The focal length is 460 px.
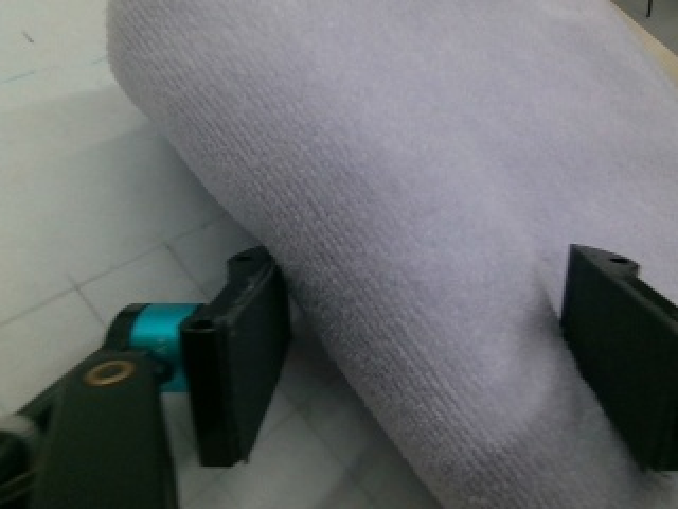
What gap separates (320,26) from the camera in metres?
0.089

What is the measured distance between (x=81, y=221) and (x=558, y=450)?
10.7cm

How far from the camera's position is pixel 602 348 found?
7.7 cm

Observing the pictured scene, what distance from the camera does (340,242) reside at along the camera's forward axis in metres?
0.075

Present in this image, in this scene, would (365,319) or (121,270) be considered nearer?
(365,319)

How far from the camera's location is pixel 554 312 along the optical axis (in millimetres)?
89

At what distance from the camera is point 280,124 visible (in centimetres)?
7.7

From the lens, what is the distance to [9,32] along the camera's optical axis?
130 mm

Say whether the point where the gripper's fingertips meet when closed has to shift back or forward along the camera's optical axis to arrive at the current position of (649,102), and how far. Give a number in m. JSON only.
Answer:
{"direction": "forward", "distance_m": 0.052}

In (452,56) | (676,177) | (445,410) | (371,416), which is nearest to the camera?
(445,410)

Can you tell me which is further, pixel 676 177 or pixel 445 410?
pixel 676 177

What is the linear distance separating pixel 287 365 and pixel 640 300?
0.071 metres

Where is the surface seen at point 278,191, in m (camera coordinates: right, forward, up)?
(-0.010, 0.077, 0.010)

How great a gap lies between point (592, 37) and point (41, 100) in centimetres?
18.5

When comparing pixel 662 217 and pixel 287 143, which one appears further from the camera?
pixel 662 217

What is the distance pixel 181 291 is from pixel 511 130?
95 mm

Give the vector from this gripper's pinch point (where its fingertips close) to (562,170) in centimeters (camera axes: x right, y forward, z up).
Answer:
(4.4, 1.5, 3.2)

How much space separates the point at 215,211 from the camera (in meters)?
0.119

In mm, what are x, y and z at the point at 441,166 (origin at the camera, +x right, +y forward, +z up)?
(19, 85, 17)

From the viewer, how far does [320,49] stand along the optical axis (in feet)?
0.278

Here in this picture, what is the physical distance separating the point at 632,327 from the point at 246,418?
0.203 ft

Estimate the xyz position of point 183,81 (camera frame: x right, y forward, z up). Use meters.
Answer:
(-0.026, 0.080, 0.029)

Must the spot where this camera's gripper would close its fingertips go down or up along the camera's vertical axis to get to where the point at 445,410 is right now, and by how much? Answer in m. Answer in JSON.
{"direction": "down", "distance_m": 0.017}

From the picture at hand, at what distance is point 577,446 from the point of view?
73mm

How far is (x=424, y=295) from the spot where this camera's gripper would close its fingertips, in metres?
0.039

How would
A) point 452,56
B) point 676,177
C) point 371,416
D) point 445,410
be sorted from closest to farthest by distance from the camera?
point 445,410
point 371,416
point 452,56
point 676,177

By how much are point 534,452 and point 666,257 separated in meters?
0.095
